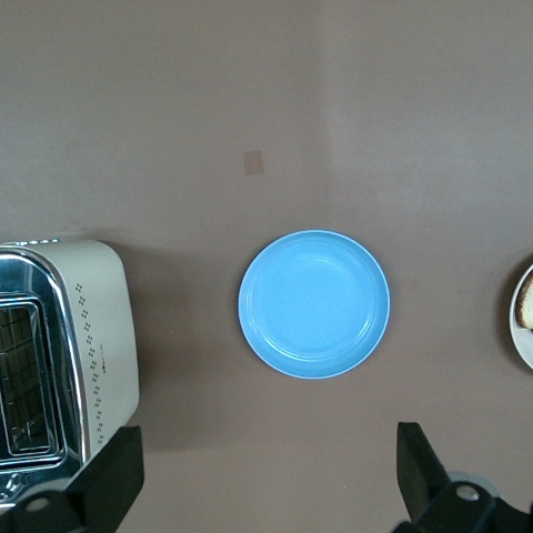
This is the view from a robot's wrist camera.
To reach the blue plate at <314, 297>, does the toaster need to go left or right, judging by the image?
right
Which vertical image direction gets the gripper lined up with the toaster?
up
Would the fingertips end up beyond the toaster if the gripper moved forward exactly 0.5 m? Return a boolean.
true
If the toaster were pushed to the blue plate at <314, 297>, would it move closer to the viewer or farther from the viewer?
farther
